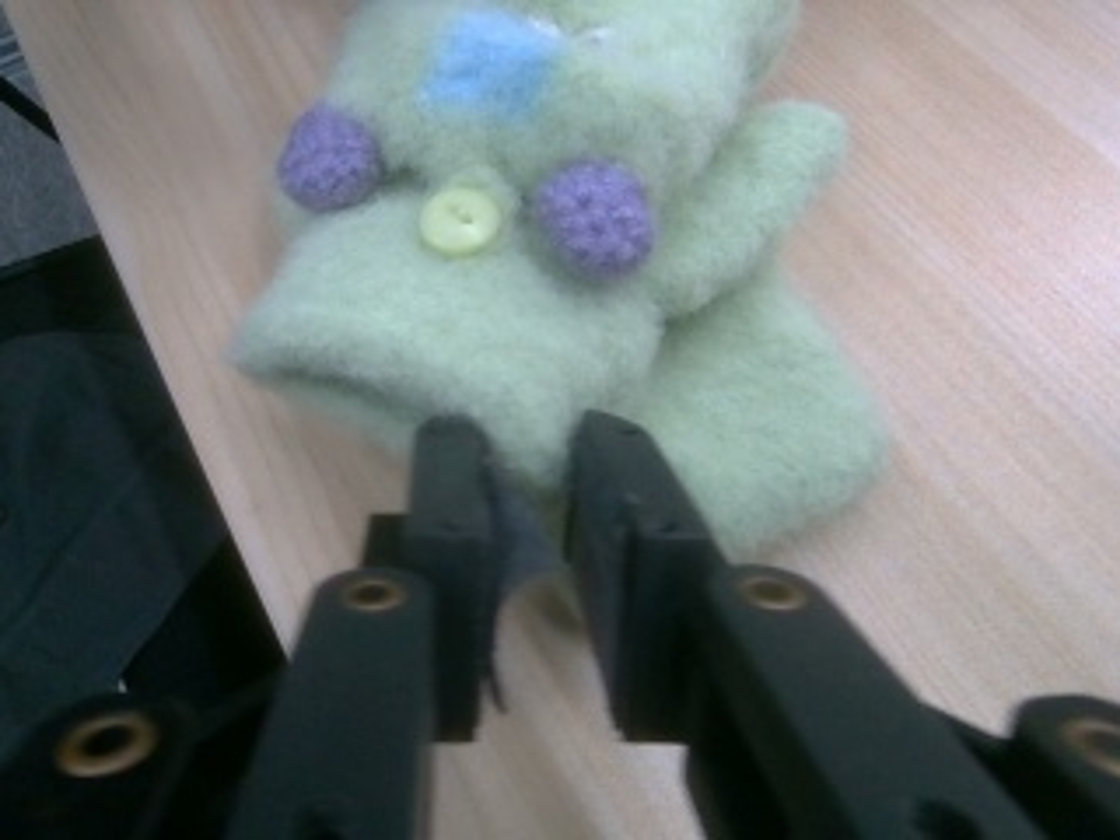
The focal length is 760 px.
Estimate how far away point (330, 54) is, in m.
0.182
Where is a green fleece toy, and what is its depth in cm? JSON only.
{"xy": [544, 183], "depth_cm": 11.0}
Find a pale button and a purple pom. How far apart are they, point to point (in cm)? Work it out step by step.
Pale button: pixel (463, 215), depth ≈ 11.1 cm
Purple pom: pixel (334, 155), depth ≈ 11.7 cm
Offset in the image plane ≈ 2.2 cm
Depth offset = 11.7 - 11.1 = 0.6 cm
Distance = √(offset in the image plane² + depth offset²) = √(2.2² + 0.6²) = 2.3 cm
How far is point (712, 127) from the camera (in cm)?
11.2
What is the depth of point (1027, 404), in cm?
13.6
